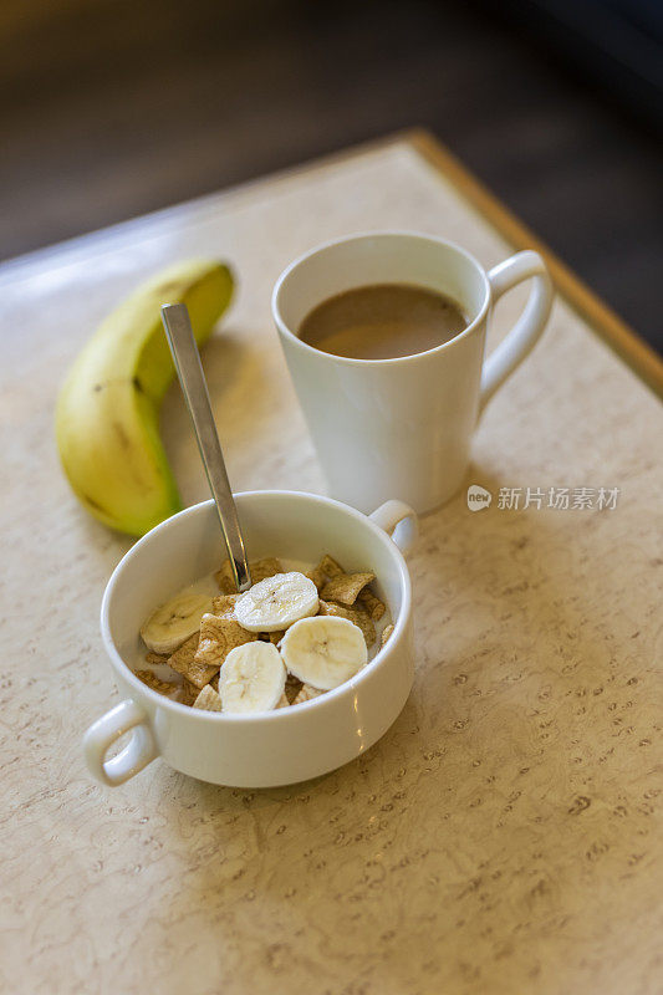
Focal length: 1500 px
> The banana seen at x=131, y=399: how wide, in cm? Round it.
About 4 centimeters, judging by the image.
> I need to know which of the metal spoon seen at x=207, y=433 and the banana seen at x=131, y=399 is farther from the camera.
The banana, by depth.
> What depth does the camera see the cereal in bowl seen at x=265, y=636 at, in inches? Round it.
The camera is 22 inches from the cereal in bowl seen at x=265, y=636.
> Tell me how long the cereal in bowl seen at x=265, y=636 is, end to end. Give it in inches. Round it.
It comes to about 4 inches.
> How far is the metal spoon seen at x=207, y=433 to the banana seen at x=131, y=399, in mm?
I'd say 105 millimeters.
